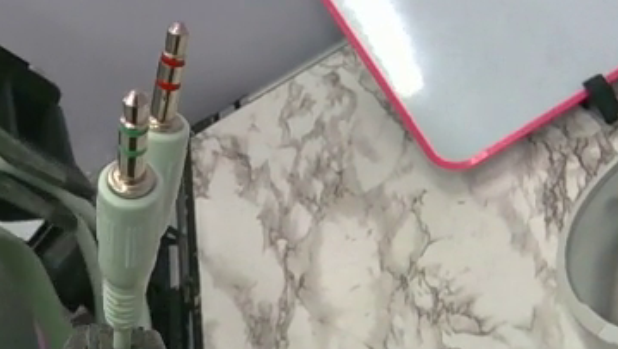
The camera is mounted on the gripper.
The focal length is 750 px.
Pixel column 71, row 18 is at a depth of 82 cm.
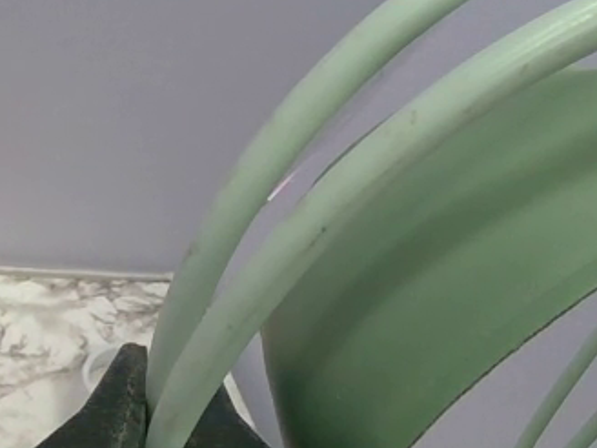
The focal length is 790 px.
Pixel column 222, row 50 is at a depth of 78 cm.
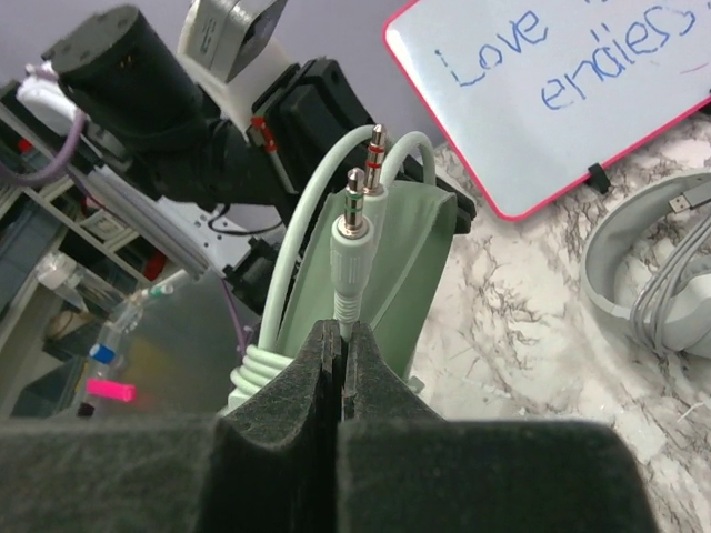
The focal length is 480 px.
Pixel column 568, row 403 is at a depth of 43 cm.
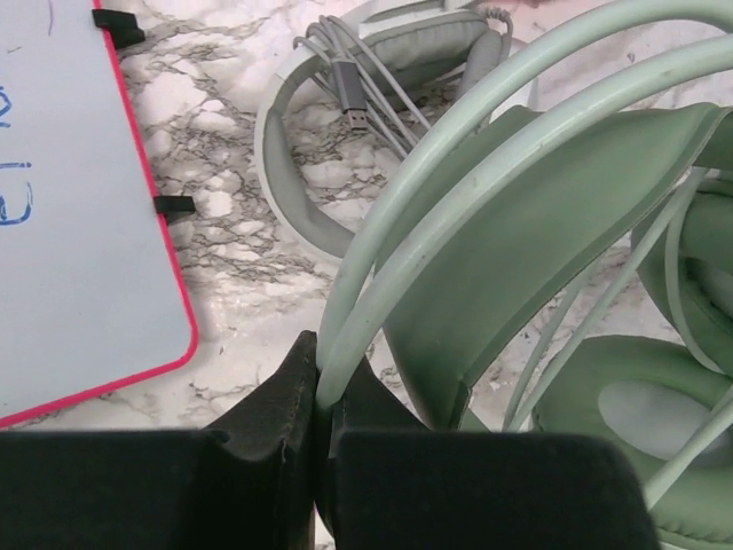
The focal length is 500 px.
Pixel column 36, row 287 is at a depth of 30 cm.
